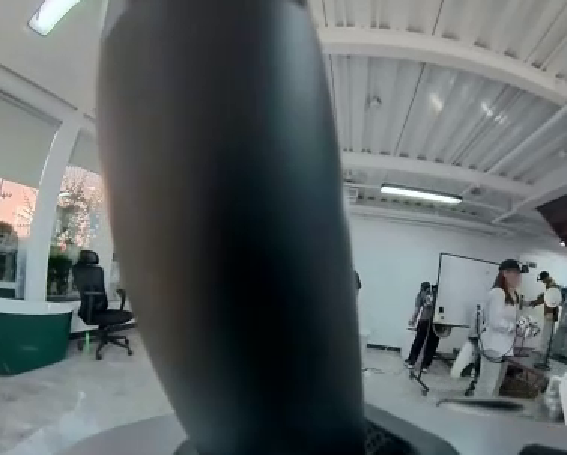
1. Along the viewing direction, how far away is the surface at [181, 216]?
0.03 m
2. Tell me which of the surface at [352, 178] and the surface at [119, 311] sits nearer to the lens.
the surface at [119, 311]
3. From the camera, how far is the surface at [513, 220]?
2.84 m
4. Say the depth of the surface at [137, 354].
2.22 m
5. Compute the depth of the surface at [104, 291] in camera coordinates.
2.40 m
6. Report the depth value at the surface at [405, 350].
3.17 m
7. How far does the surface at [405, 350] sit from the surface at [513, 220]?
3.01 m
